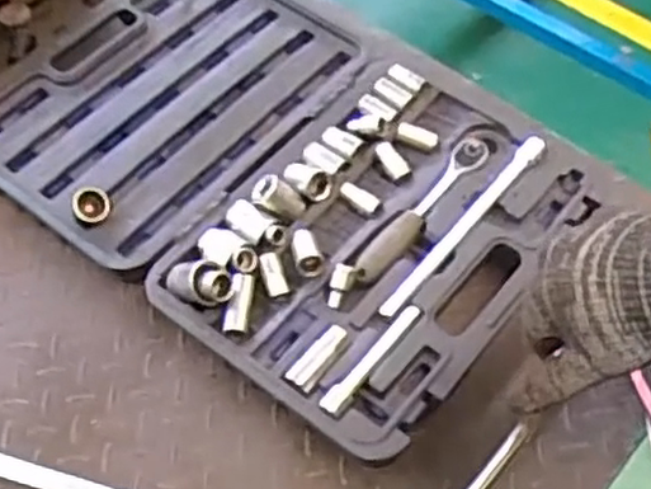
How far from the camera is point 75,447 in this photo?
72.5cm

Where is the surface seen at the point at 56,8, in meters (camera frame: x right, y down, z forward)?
(-0.320, -0.281, 1.058)

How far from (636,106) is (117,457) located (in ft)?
4.694

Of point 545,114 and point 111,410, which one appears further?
point 545,114

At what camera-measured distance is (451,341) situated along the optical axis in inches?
29.16

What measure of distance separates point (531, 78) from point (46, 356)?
1.340m

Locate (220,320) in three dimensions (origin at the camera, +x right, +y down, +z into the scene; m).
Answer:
(-0.092, 0.066, 0.757)

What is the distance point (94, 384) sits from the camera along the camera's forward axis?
76.0cm

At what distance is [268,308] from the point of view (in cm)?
77.6

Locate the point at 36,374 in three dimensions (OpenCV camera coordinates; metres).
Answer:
(-0.254, 0.114, 0.764)

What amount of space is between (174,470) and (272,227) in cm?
23.4

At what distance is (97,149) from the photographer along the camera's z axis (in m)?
0.894

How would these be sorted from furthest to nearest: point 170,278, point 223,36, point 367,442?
1. point 223,36
2. point 170,278
3. point 367,442

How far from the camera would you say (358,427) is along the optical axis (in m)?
0.690

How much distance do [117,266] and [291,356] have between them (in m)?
0.188

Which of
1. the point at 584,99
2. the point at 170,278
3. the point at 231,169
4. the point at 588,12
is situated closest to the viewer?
the point at 170,278

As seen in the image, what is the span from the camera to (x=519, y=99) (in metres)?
1.896

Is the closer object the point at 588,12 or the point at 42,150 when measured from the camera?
the point at 42,150

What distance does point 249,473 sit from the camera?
0.705m

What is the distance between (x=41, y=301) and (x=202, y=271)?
0.547 feet

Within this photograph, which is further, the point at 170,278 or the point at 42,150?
the point at 42,150

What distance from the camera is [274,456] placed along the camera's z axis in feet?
2.352

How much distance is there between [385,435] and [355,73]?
420 mm
